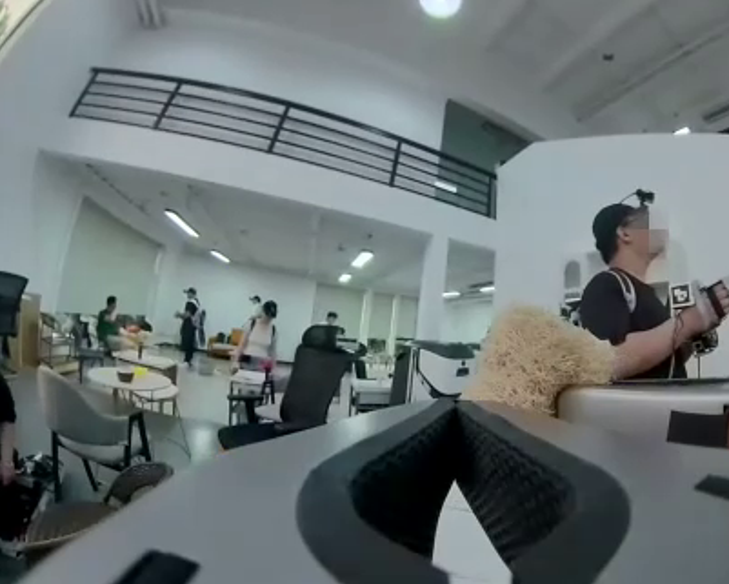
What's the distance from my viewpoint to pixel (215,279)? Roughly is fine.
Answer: ~240 in
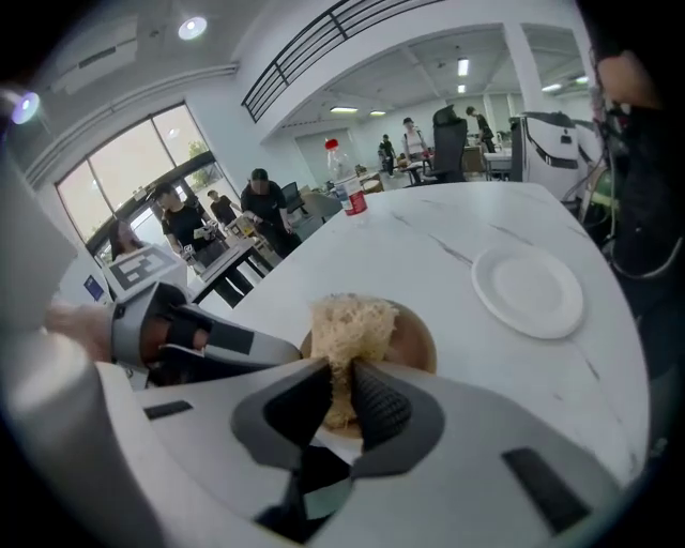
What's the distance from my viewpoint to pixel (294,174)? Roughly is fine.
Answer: ~154 in
